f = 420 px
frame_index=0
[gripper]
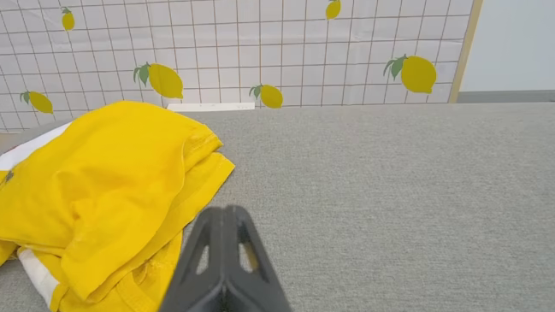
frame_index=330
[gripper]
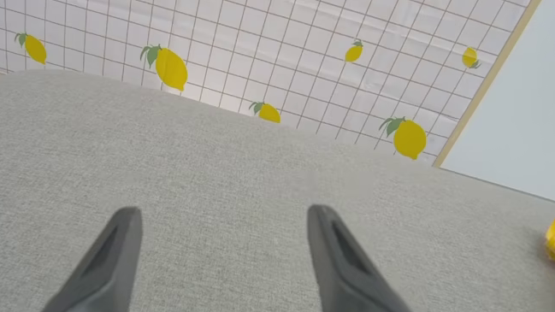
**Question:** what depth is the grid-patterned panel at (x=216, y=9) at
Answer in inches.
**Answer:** 35.3 in.

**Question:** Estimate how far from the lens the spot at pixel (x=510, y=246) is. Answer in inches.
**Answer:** 15.4 in.

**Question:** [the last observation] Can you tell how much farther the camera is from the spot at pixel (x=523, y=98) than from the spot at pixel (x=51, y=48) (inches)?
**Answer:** 7.9 in.

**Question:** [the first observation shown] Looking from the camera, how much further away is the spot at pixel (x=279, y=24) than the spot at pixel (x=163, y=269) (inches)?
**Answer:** 26.3 in.

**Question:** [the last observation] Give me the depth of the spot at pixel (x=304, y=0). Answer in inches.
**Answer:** 35.2 in.

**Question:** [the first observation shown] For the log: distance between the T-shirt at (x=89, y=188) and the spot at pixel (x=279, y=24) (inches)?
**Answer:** 29.1 in.

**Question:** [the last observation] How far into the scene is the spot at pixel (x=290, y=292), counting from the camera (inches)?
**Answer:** 10.1 in.

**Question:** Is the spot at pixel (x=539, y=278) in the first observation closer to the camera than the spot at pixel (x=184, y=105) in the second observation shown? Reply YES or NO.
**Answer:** YES.

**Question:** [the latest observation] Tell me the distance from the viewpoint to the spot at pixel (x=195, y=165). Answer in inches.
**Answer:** 13.6 in.

